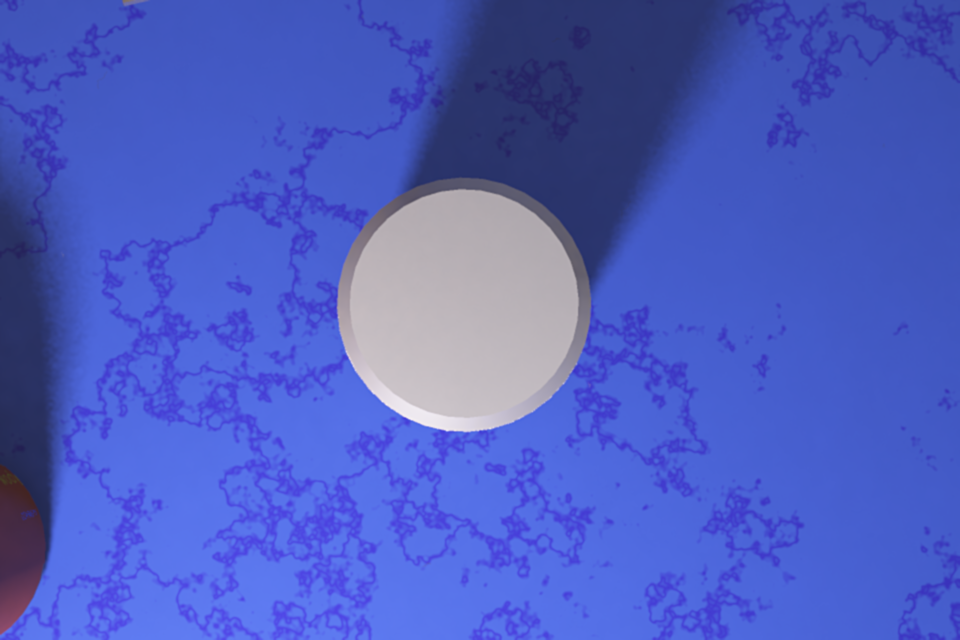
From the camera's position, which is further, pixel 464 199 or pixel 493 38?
pixel 493 38

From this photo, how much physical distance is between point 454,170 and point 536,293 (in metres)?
0.12

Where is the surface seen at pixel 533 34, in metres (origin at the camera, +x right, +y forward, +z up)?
(0.020, 0.491, 0.107)

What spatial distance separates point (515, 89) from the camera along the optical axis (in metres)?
0.49

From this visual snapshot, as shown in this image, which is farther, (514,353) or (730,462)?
(730,462)

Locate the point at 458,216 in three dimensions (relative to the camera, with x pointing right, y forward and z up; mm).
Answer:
(-6, 377, 30)

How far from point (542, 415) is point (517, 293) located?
118mm

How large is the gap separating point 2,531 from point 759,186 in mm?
295

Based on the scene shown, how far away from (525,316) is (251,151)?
161mm

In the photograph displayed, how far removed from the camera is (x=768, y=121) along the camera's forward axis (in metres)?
0.49

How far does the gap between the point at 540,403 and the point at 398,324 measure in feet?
0.15

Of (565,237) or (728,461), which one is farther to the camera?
(728,461)

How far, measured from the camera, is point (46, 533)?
18.96 inches

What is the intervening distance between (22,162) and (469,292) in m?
0.21

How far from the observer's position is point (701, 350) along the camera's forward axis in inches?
19.18

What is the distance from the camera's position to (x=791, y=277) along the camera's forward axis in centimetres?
48.9

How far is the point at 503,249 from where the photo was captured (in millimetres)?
377

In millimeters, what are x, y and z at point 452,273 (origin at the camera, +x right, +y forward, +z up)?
(-8, 377, 13)

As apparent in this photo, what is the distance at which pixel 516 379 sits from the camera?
1.233ft

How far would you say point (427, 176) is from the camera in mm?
488

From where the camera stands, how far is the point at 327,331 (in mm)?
486
